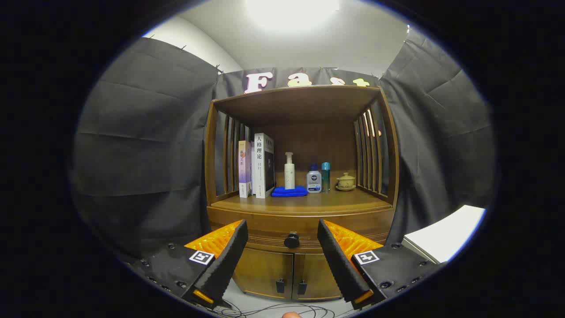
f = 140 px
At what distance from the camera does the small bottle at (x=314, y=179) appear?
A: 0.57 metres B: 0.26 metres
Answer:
A
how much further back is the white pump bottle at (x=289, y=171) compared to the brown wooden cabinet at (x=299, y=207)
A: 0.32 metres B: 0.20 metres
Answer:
B
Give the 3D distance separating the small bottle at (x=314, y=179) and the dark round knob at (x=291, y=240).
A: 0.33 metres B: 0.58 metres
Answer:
A
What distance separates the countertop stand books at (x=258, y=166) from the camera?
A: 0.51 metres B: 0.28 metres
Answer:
A
